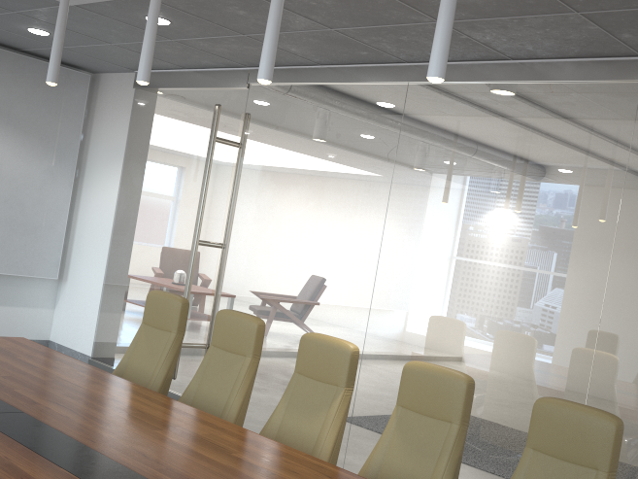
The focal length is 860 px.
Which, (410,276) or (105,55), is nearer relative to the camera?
(410,276)

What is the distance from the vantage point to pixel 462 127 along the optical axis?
6.66 metres

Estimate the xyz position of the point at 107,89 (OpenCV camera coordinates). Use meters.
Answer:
(-2.51, -1.77, 10.35)

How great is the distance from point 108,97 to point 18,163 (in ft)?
4.27

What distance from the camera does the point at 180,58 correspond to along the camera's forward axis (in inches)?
341

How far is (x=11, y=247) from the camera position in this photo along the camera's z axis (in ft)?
32.5

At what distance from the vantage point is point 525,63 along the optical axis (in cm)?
631

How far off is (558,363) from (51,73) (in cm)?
383

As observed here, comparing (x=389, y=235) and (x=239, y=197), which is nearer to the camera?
(x=389, y=235)

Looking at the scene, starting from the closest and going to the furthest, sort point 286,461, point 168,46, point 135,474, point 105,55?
point 135,474, point 286,461, point 168,46, point 105,55

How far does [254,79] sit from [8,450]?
550 centimetres

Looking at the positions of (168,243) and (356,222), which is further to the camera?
(168,243)

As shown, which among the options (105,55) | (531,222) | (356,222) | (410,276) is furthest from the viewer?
(105,55)

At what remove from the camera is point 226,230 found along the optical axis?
8475 mm

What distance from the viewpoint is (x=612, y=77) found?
19.1 feet

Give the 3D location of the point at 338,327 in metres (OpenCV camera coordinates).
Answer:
(0.17, 0.75, 7.31)

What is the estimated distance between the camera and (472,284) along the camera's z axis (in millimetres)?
6432

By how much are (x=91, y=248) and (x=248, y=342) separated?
5.27 meters

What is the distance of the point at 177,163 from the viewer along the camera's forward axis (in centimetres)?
916

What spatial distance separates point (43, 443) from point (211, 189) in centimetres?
522

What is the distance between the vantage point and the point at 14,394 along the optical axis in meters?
4.48

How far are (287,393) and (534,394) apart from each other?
1.91 m

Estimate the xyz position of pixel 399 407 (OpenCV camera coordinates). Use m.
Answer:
(0.43, 0.89, 4.55)
